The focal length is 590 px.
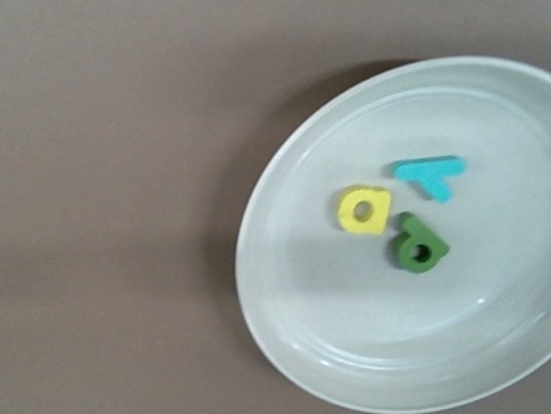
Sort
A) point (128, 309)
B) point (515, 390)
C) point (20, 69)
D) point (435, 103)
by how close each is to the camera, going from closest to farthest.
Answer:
1. point (20, 69)
2. point (435, 103)
3. point (128, 309)
4. point (515, 390)

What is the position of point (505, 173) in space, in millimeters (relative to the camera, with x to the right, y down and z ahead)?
(116, -16, 316)

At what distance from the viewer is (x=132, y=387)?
1.130 feet

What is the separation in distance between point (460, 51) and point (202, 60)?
0.122 metres

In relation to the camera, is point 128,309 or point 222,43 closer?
point 222,43

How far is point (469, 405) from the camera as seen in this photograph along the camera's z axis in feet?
1.243

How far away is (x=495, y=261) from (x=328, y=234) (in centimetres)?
9.5

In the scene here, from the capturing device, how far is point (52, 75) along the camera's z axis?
0.899ft

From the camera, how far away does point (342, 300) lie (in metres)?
0.333

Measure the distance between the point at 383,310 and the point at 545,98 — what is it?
135 millimetres

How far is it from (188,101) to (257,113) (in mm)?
34

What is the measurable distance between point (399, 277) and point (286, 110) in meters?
0.113

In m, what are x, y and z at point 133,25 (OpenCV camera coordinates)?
(-0.065, -0.083, 0.271)

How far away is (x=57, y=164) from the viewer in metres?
0.289

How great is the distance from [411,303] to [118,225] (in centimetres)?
16.9

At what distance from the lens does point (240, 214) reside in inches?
12.28

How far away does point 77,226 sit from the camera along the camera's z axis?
0.993ft

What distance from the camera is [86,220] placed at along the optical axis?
302 millimetres

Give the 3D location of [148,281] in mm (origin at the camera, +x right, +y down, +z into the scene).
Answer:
(-70, 41, 319)

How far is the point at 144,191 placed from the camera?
301 millimetres

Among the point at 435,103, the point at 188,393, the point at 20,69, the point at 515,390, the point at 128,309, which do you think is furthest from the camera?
the point at 515,390

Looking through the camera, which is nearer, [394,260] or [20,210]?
[20,210]
